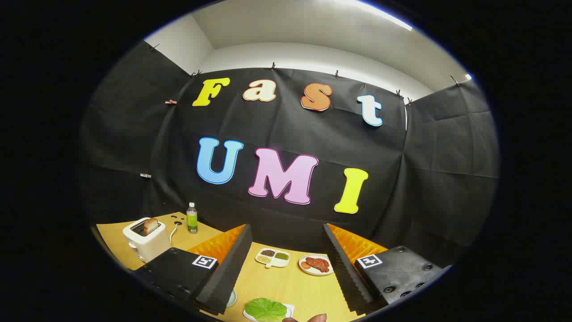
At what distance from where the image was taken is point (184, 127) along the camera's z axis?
856mm

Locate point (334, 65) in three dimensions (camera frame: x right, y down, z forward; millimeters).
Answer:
(362, -958, 893)

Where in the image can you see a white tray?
(289,308)

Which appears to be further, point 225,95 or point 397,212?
point 225,95

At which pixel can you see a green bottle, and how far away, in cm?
(192,218), 61.7 cm

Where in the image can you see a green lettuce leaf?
(265, 309)

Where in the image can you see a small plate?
(231,298)

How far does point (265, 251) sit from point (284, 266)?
0.145m

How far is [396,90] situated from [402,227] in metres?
1.260

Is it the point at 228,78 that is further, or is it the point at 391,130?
the point at 228,78

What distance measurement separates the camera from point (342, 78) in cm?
84.0

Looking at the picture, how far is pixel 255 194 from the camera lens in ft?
2.602

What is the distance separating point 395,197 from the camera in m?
0.752

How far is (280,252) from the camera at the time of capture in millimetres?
618

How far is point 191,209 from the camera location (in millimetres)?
626

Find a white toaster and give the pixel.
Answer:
(145, 241)

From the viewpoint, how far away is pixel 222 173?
2.668 feet

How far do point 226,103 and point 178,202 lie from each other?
2.940 ft

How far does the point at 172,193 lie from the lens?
0.826 meters

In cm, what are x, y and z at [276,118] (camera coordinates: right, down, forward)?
(-8.0, -32.8, 82.7)

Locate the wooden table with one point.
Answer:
(291, 286)

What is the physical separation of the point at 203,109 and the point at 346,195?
1.178m
